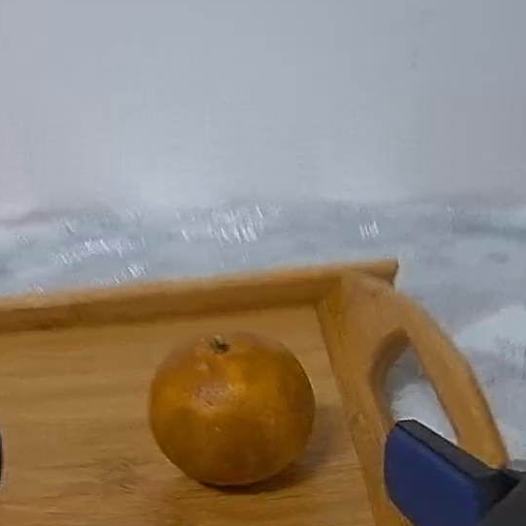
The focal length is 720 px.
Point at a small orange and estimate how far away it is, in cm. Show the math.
Location: (232, 403)
Edges: (149, 408), (315, 408)
Apparent size = 315 - 149 = 166 px
True size ~ 5.2 cm
Distance from the camera = focal length * true size / apparent size = 720 * 5.2 / 166 = 22.6 cm
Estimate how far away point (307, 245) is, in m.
0.47
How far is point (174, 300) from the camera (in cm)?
34.6
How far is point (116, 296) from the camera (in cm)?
34.7
